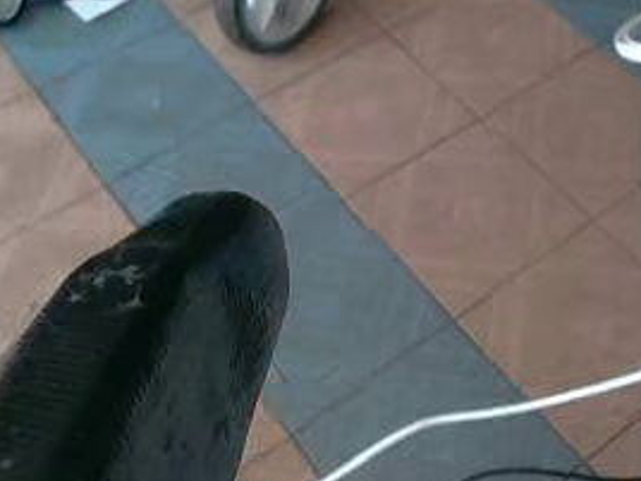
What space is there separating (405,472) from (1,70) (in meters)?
0.700

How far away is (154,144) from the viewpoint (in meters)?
1.129

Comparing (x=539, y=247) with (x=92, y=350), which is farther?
(x=539, y=247)

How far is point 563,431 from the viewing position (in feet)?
2.852

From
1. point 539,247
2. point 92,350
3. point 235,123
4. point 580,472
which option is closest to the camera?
point 92,350

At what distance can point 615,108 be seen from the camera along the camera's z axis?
1047mm

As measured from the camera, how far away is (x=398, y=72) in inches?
44.44

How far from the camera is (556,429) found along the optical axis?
872mm

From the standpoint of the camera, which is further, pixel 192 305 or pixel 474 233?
pixel 474 233

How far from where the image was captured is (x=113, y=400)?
6.7 centimetres

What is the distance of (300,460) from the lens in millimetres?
903

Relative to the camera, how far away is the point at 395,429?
0.901 m

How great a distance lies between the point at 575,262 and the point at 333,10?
1.496ft

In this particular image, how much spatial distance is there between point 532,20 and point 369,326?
44.0 centimetres

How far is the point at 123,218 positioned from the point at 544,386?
47.6 centimetres

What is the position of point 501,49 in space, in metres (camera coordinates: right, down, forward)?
(0.210, -0.224, 1.122)

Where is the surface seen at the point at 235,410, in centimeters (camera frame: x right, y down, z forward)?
(-0.7, 1.5, 9.1)
